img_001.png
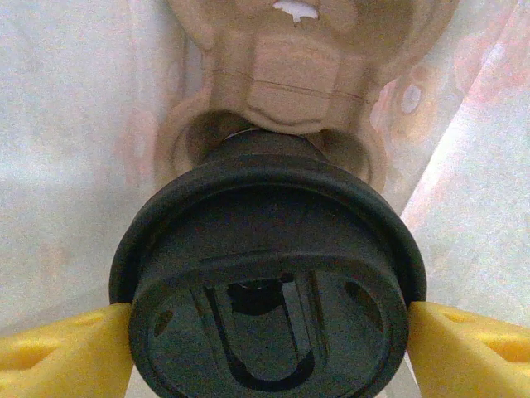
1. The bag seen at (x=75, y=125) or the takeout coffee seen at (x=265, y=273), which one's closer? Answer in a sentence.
Between the takeout coffee seen at (x=265, y=273) and the bag seen at (x=75, y=125), the one closer to the camera is the takeout coffee.
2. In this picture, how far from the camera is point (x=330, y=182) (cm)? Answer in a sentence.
Measured from the camera, point (x=330, y=182) is 8.7 centimetres away.
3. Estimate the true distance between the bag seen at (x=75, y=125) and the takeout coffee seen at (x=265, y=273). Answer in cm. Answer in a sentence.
The bag seen at (x=75, y=125) and the takeout coffee seen at (x=265, y=273) sit about 16.1 centimetres from each other.
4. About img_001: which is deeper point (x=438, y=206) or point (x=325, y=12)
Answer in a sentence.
Of the two, point (x=438, y=206) and point (x=325, y=12), the farther is point (x=438, y=206).
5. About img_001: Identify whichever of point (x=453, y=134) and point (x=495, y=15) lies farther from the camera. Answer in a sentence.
Between point (x=495, y=15) and point (x=453, y=134), the one that lies farther from the camera is point (x=453, y=134).
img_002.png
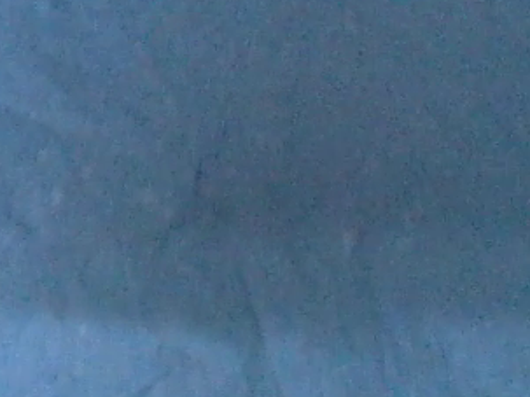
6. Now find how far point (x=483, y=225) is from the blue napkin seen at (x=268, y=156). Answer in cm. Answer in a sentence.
The blue napkin seen at (x=268, y=156) and point (x=483, y=225) sit about 3.8 centimetres from each other.
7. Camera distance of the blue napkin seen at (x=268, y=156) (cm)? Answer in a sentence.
The photo places the blue napkin seen at (x=268, y=156) at a depth of 11.9 centimetres.
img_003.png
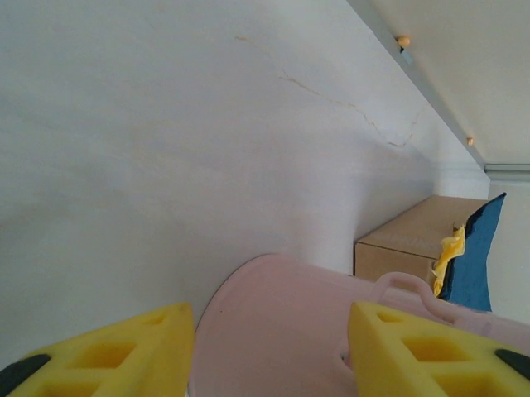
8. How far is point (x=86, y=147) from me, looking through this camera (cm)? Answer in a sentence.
In camera coordinates, point (x=86, y=147) has a depth of 10.3 centimetres.
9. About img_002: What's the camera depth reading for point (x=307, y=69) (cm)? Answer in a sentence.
The distance between the lens and point (x=307, y=69) is 11.8 centimetres.
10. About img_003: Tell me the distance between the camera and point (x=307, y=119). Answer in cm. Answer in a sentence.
The camera sees point (x=307, y=119) at a depth of 19.0 centimetres.
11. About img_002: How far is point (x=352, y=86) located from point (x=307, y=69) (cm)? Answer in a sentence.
A straight line from point (x=352, y=86) to point (x=307, y=69) would be 0.8 centimetres long.
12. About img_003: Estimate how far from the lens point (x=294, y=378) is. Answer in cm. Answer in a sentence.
Seen from the camera, point (x=294, y=378) lies at a depth of 11.2 centimetres.
